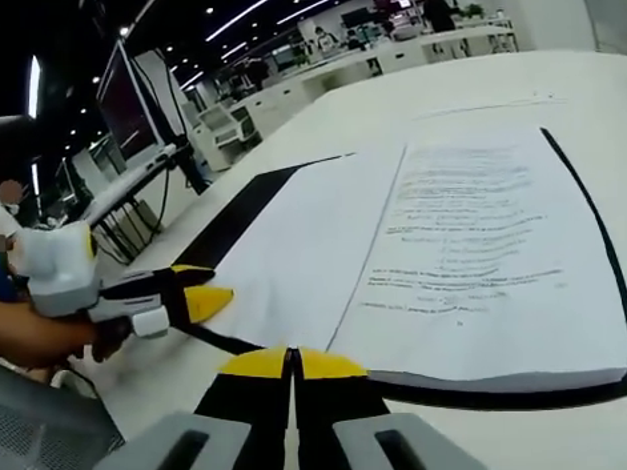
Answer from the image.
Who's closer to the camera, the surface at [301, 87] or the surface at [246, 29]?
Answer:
the surface at [301, 87]
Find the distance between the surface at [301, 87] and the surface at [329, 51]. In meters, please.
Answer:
3.60 m
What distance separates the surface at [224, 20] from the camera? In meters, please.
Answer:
4.21 m
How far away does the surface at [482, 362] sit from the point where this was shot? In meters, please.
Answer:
0.11 m
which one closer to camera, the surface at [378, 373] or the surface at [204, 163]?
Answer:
the surface at [378, 373]
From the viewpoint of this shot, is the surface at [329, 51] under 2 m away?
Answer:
nope
